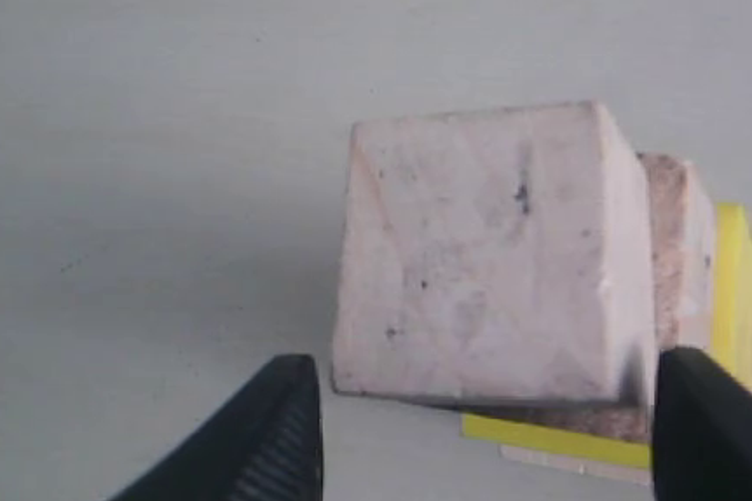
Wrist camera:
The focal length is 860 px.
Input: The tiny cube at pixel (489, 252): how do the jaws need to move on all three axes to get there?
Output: right by 0.0in / up by 0.9in / forward by 0.3in
